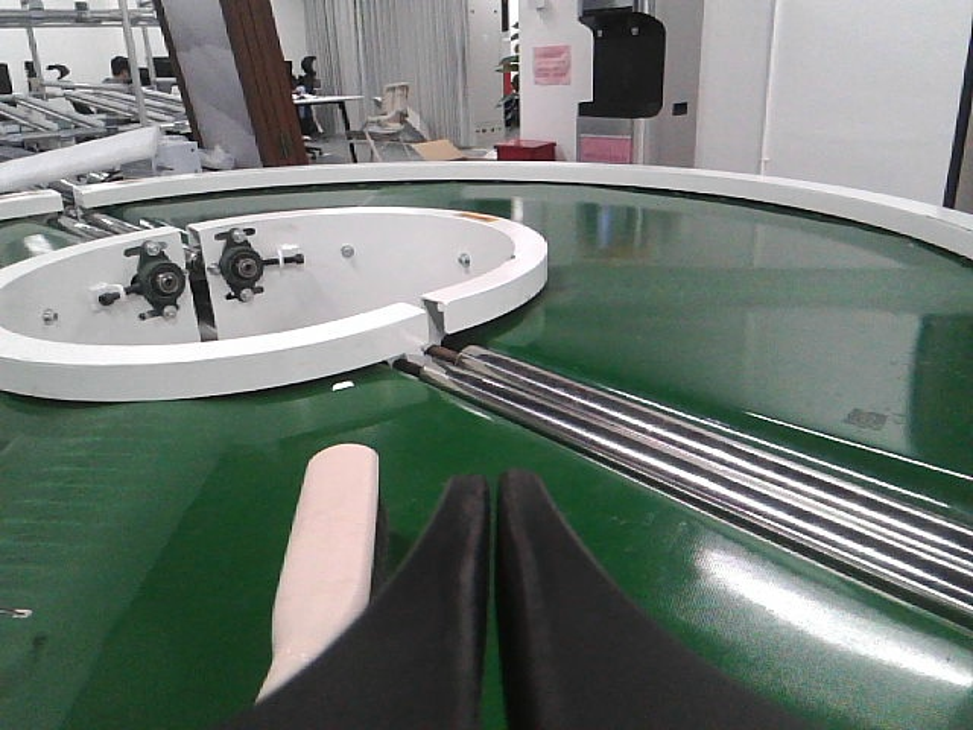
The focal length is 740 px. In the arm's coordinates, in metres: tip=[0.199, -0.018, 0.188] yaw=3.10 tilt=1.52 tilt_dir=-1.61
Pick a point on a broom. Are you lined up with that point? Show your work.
Broom: pixel (327, 564)
Going straight down, the gripper lands: below the image
Gap right in the image ≈ -0.067 m
Gap up in the image ≈ 0.142 m
Image right, in the arm's axes = (cos(yaw), sin(yaw)) = (cos(3.10), sin(3.10)) = (-0.999, 0.042)
Image up, in the arm's axes = (-sin(yaw), cos(yaw)) = (-0.042, -0.999)
Move = gap right * image right + gap up * image up = -0.067 * (-0.999, 0.042) + 0.142 * (-0.042, -0.999) = (0.061, -0.145) m
Goal = tip + move = (0.199, -0.018) + (0.061, -0.145) = (0.260, -0.163) m
Distance to move = sqrt(0.061^2 + (-0.145)^2) = 0.157 m
Lined up (within 0.02 m)? 0.157 >= 0.02, so no
